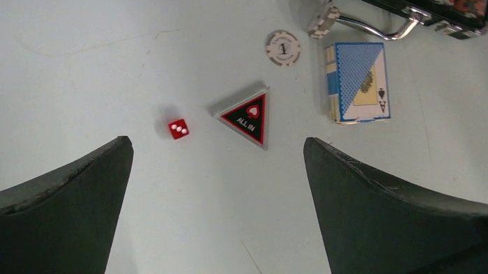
the case handle at (330,15) side-to-side offset (centimetres)	right by 12
the die at (178,127) range from camera (centimetres)	30
the die at (178,127) left/right of gripper	left
fingertip plane to the case handle at (330,15) (centimetres)	19
